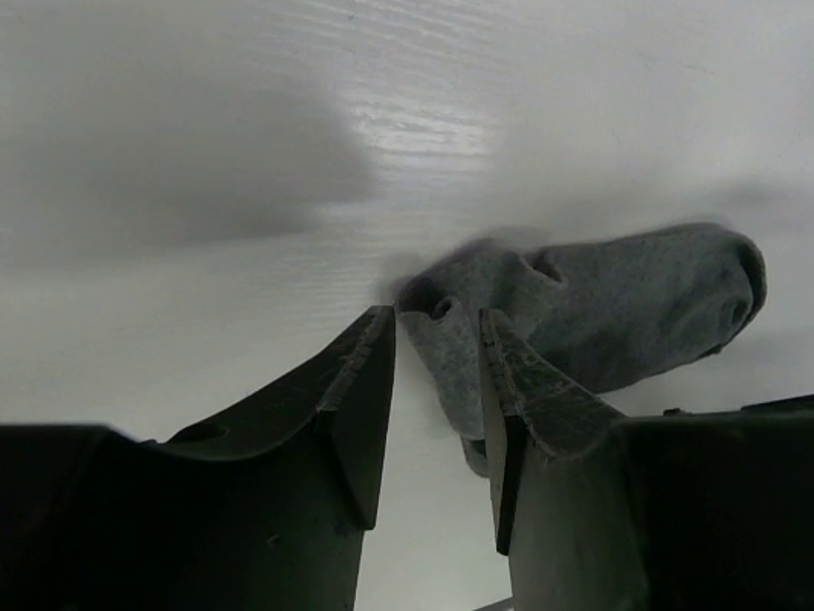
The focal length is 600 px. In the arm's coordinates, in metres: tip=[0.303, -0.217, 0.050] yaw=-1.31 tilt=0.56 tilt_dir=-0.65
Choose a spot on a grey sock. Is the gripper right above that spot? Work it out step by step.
Grey sock: at (628, 309)
Where the gripper would land: (379, 245)
Error right in the picture ≈ 0.103 m
Error up in the picture ≈ -0.057 m
Picture right, in the arm's axes = (cos(yaw), sin(yaw)) = (cos(-1.31), sin(-1.31)) = (0.258, -0.966)
Picture up, in the arm's axes = (-sin(yaw), cos(yaw)) = (0.966, 0.258)
Move = error right · picture right + error up · picture up = 0.103 · (0.258, -0.966) + (-0.057) · (0.966, 0.258) = (-0.028, -0.114) m
Target = tip + move = (0.303, -0.217) + (-0.028, -0.114) = (0.275, -0.331) m
Length of the move = √((-0.028)² + (-0.114)²) = 0.117 m
Lined up (within 0.02 m)? 0.117 ≥ 0.02, so no
